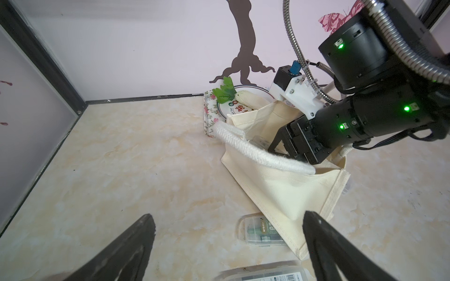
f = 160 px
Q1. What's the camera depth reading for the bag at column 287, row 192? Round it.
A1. 9 in

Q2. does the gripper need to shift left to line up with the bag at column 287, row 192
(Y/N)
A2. N

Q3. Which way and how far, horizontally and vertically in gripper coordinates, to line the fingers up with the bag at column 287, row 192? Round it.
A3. 4 in to the right, 4 in down

